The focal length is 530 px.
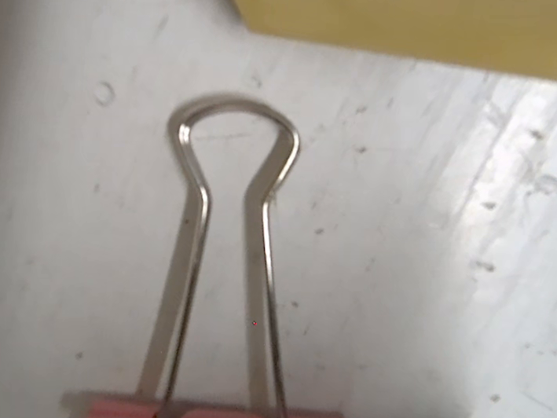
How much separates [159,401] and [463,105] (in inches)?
2.98

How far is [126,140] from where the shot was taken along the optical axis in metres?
0.09

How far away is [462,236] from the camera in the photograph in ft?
0.31

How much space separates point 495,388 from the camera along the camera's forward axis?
10.5 cm

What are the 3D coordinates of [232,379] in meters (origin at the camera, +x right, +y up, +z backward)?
(-0.009, -0.031, -0.103)

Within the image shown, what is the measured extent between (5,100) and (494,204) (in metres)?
0.08

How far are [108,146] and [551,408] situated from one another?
0.10m

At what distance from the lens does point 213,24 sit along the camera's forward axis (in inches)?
3.25

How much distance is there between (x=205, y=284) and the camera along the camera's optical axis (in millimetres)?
97

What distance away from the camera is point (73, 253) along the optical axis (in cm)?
9.4

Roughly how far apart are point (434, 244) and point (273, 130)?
34 mm

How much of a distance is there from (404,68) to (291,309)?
44mm

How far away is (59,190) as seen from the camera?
90 millimetres

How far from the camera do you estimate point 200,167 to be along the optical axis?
0.294ft

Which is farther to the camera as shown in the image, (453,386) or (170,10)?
(453,386)

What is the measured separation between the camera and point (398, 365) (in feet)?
0.34

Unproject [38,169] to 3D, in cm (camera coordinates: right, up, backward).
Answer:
(-4.1, 0.6, -8.9)

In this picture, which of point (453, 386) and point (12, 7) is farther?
point (453, 386)

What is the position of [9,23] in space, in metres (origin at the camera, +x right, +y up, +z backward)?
(-0.043, 0.028, -0.081)
